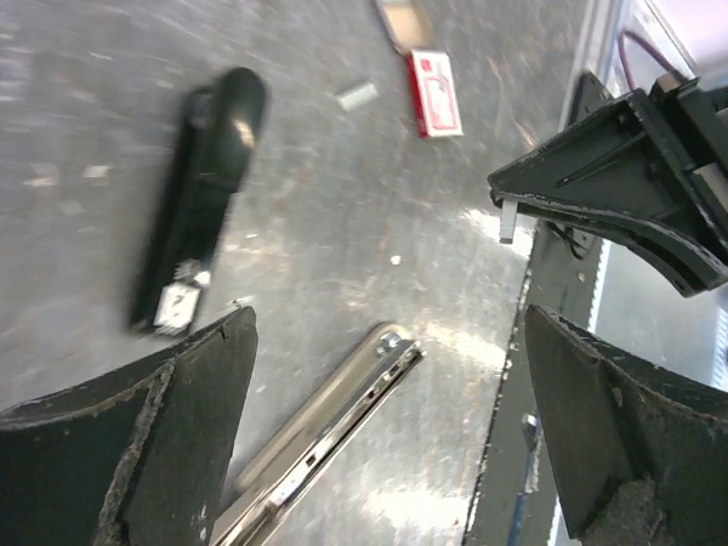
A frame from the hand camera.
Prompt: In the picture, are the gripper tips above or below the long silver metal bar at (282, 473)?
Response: Above

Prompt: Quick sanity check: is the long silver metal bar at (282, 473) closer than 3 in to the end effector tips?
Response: No

